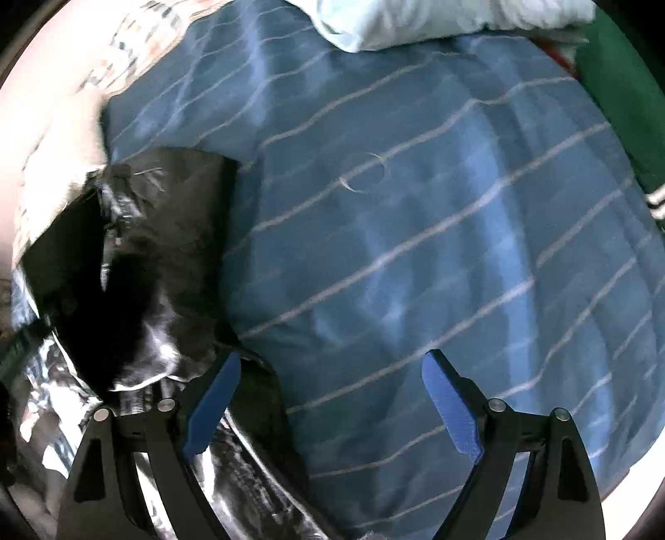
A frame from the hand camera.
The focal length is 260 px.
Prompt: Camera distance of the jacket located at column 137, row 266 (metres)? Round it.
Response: 0.16

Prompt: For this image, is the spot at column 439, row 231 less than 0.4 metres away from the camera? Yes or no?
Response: yes

